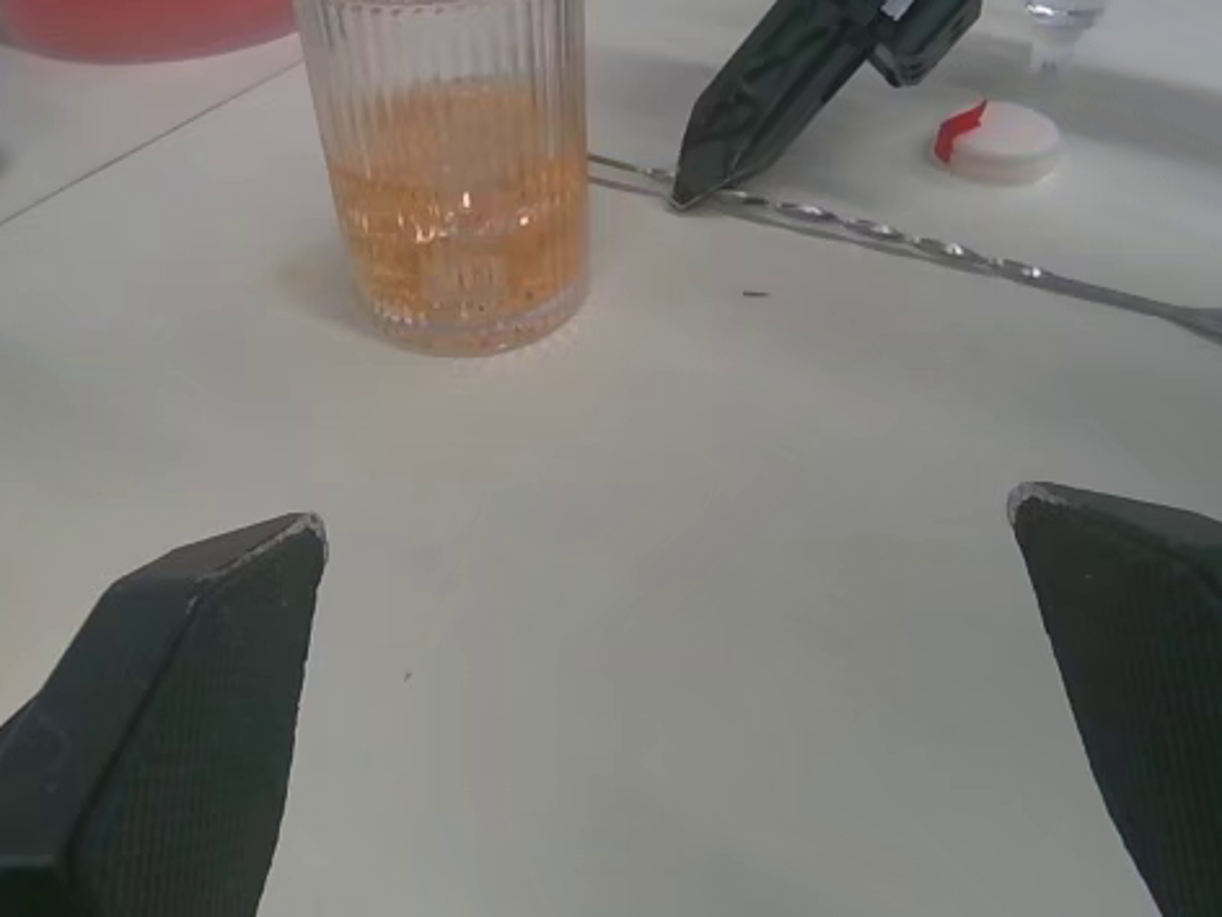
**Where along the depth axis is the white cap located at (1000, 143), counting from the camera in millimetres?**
326

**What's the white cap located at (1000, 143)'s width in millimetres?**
38

